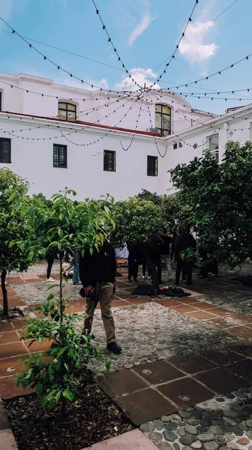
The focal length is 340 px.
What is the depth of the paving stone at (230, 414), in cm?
323.8
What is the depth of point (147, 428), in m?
2.988
